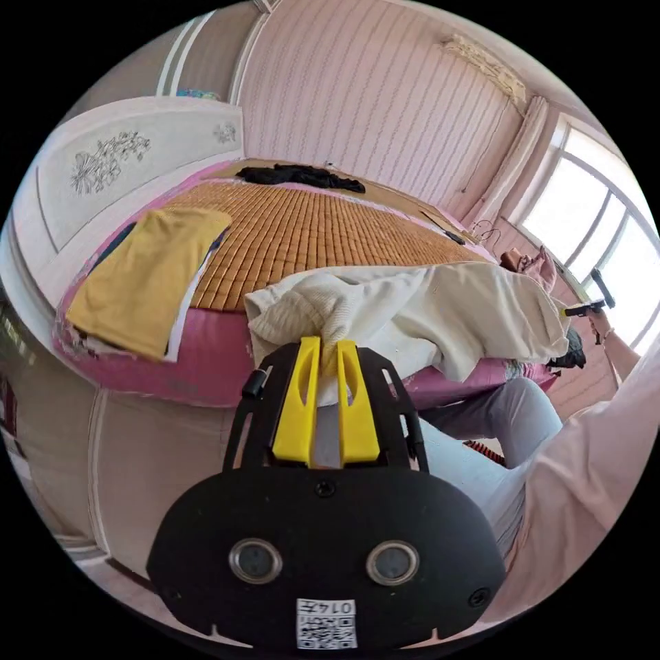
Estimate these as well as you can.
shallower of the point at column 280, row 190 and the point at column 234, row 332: The point at column 234, row 332.
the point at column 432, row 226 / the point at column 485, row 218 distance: 1.61 m.
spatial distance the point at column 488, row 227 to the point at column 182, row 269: 3.28 m.
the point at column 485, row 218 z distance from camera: 1.85 m.
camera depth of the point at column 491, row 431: 0.54 m.
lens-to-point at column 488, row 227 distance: 1.92 m.
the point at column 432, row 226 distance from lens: 1.27 m.
